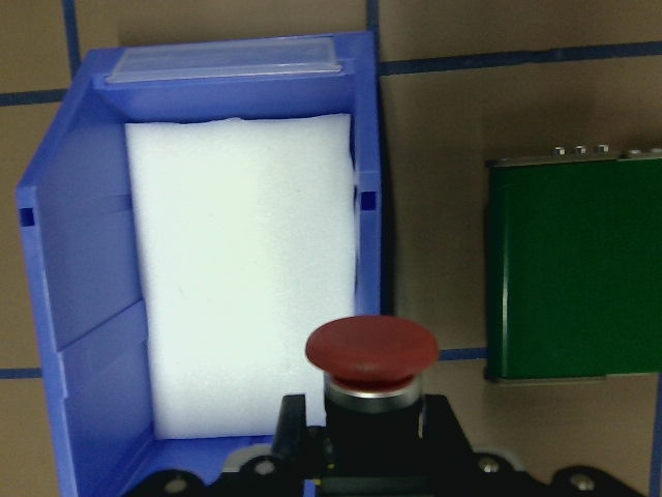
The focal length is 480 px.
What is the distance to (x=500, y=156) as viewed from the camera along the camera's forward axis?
0.39 metres

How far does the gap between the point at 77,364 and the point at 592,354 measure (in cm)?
34.6

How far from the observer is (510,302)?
1.100ft

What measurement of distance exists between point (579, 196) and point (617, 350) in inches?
4.48

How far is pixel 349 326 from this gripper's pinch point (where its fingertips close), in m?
0.03

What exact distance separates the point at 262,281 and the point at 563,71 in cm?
28.7

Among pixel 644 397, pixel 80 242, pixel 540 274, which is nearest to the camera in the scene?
pixel 80 242

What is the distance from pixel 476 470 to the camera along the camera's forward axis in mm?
110

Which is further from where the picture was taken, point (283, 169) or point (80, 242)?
point (283, 169)

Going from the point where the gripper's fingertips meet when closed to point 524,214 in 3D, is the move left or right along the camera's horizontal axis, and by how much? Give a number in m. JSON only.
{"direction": "right", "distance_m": 0.117}

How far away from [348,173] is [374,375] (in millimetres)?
242

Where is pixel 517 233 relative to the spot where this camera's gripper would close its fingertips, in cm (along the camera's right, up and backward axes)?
(11.3, 6.9, -16.6)

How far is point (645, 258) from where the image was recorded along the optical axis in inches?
12.88

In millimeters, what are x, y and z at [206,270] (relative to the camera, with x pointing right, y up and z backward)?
(-102, -16, -383)

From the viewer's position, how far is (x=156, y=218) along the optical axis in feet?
1.23

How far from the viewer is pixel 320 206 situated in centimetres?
36.8

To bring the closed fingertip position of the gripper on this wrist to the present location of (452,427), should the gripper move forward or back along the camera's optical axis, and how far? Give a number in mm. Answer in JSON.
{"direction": "back", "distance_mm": 26}

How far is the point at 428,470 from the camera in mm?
131

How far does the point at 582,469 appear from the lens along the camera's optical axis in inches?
4.17

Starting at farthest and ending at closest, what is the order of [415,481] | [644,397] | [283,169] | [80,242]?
[644,397] > [283,169] > [80,242] > [415,481]

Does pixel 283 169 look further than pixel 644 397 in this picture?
No

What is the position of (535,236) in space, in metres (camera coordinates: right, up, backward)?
(0.137, 0.009, -0.327)

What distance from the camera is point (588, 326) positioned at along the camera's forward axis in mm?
336

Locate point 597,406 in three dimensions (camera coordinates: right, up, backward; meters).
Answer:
(0.232, -0.137, -0.421)

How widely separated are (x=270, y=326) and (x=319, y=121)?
0.543 ft

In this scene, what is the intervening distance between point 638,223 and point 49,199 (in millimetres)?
375

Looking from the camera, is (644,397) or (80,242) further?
(644,397)
